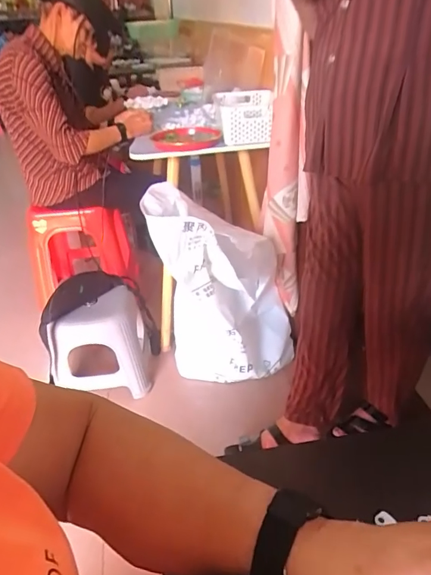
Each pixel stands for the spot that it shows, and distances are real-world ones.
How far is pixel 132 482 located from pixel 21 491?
0.229 feet

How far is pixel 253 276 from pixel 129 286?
0.466 meters

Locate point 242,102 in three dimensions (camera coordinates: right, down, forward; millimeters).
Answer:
(98, -670, 1549)

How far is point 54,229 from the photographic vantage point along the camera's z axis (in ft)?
5.331

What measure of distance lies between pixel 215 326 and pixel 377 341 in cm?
51.4

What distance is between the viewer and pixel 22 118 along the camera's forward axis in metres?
1.312

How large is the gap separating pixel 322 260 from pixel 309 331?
0.197 m

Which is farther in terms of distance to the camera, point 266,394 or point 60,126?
point 266,394

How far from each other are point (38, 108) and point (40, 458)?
121.3 cm

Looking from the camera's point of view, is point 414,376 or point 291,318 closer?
point 414,376

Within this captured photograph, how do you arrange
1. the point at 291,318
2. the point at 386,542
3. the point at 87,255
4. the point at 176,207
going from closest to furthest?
the point at 386,542
the point at 176,207
the point at 291,318
the point at 87,255

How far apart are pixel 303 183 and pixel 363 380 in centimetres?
54.7

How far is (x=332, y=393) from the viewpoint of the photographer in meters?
1.159

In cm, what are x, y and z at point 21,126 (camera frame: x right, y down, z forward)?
(-61.2, -50.7, 134.4)

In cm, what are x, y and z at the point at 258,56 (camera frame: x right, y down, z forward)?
(16.2, -86.8, 160.3)

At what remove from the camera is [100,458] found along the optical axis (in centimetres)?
29.8

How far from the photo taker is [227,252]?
124.4 cm

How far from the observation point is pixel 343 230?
39.52 inches

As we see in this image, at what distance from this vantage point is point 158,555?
0.902 ft

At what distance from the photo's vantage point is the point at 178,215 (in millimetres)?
1187

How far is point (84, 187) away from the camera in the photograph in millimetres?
1514

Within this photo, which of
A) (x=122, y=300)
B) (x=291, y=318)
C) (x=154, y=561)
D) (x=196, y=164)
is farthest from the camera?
(x=196, y=164)

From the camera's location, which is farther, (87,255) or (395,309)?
(87,255)
